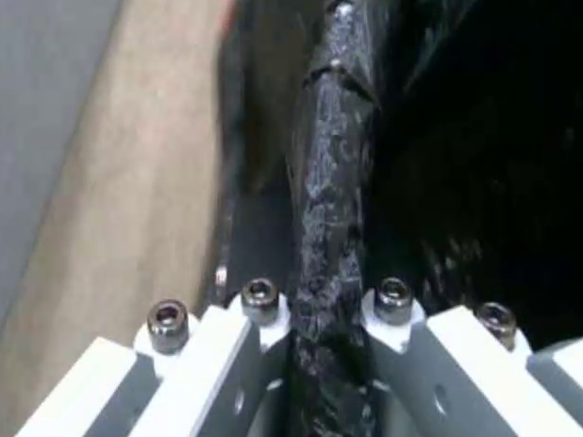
(1) Can you measure the point at x=148, y=174 to the point at x=38, y=163? Use centimeters.
Solution: Somewhere around 11.8 centimetres.
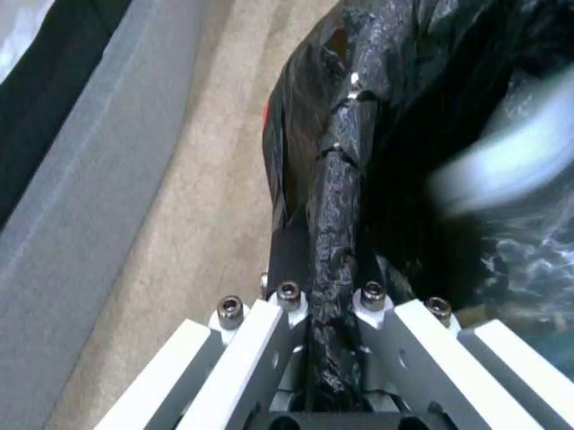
(2) Can you measure the point at x=17, y=100 to the point at x=258, y=252? Use centimeters.
Solution: Somewhere around 33.2 centimetres.
